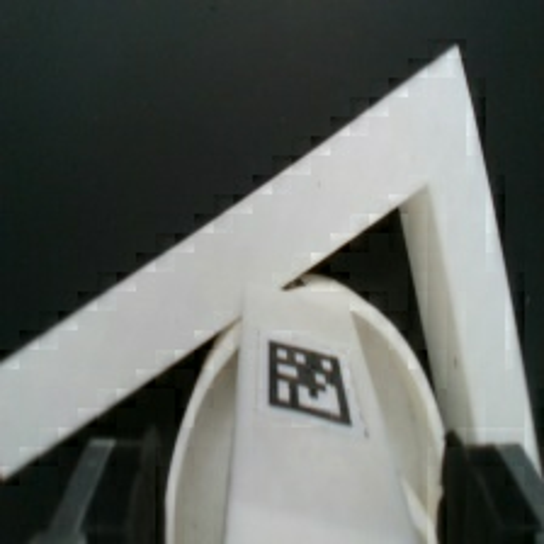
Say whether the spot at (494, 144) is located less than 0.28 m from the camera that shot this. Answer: yes
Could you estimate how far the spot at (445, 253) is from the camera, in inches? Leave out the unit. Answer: 5.2
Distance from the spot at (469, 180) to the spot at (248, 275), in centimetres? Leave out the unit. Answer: 7.8
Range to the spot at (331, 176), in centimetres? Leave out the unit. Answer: 12.8
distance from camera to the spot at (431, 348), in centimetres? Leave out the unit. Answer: 15.7
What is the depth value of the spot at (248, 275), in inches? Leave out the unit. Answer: 5.0
